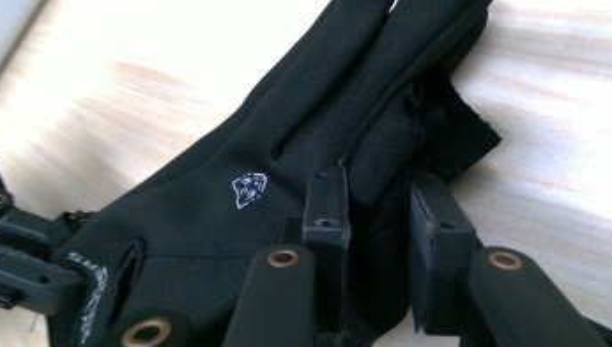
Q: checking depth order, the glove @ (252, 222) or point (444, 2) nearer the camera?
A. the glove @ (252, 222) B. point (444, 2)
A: B. point (444, 2)
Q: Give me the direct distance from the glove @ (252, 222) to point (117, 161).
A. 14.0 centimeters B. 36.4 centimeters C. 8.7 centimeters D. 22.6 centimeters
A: A. 14.0 centimeters
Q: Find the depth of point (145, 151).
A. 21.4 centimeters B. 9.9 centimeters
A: A. 21.4 centimeters
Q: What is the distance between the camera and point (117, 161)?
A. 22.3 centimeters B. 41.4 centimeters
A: A. 22.3 centimeters
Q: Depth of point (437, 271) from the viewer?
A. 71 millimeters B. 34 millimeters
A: A. 71 millimeters
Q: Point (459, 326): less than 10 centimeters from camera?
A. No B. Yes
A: B. Yes
